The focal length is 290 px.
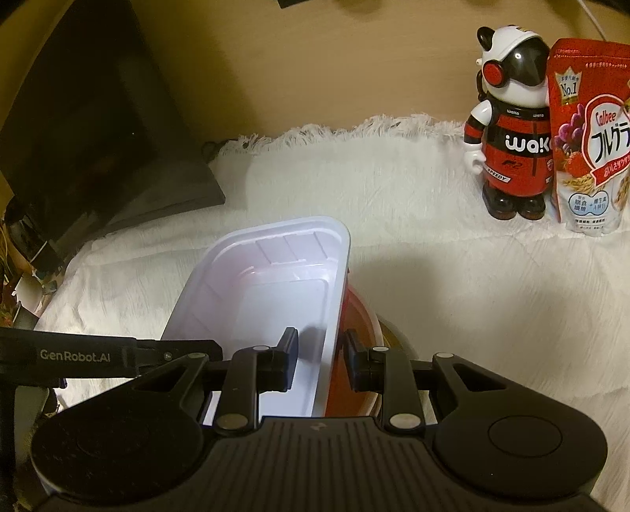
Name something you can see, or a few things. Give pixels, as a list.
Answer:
- red cereal bag (590, 138)

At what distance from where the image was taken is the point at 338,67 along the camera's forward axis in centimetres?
33.6

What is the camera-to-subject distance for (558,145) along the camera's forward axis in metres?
0.21

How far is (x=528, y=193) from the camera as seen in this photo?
27.9 cm

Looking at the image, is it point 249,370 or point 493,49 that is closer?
point 249,370

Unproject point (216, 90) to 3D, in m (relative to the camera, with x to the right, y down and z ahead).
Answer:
(-0.162, -0.274, 0.390)

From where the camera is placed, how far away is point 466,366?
0.254 ft

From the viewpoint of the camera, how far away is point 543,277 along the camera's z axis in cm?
26.5

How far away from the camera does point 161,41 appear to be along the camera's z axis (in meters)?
0.32

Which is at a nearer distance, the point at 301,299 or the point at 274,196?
the point at 301,299

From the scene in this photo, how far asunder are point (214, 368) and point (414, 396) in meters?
0.06

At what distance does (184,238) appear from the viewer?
1.468 ft

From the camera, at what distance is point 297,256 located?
18.6 cm

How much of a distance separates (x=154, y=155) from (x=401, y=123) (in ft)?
1.16

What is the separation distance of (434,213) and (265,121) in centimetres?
29.4

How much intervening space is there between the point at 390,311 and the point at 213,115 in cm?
41.1

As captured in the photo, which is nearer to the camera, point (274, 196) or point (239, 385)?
point (239, 385)

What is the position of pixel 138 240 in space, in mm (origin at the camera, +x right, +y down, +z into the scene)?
(-338, -42, 476)
